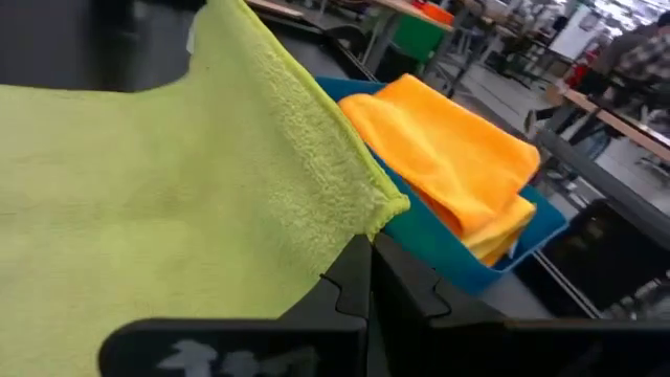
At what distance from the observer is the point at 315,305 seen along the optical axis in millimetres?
62

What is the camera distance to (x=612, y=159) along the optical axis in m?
2.390

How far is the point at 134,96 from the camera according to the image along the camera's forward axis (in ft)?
1.011

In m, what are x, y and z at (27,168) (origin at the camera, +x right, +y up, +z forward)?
(-0.202, 0.015, 0.217)

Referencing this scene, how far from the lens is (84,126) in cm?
26.1

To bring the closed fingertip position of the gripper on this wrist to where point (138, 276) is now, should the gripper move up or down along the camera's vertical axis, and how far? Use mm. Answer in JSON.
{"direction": "down", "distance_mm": 31}

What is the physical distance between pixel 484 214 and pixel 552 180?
2.719 metres

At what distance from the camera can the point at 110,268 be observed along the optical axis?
19.2 cm

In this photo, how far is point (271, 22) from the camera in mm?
602

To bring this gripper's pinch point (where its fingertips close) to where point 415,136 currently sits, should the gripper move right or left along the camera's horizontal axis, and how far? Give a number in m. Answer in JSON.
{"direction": "right", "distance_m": 0.067}

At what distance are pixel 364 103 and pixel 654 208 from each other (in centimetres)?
228.0

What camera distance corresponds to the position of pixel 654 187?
219.3cm

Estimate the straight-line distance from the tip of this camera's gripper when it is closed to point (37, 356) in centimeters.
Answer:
16.0

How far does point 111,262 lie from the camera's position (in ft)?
0.641

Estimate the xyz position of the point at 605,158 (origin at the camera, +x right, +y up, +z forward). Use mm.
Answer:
(1935, 238, 2417)

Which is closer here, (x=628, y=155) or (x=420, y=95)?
(x=420, y=95)

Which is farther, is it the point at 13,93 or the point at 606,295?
the point at 606,295

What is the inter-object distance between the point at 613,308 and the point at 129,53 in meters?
2.504

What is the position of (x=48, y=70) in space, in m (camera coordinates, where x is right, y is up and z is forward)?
(-0.248, 0.104, 0.287)

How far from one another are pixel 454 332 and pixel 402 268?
30mm

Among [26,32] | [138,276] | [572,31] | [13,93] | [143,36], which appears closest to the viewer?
[138,276]

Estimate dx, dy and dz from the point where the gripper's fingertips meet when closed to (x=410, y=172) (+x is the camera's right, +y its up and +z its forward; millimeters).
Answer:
(55, 36, 196)

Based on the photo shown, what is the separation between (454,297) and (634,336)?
32 millimetres

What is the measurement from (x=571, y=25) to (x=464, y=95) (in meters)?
1.463

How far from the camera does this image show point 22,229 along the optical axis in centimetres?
19.0

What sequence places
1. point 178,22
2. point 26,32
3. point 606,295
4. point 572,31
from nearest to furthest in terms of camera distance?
point 26,32 < point 178,22 < point 606,295 < point 572,31

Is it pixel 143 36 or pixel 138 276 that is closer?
pixel 138 276
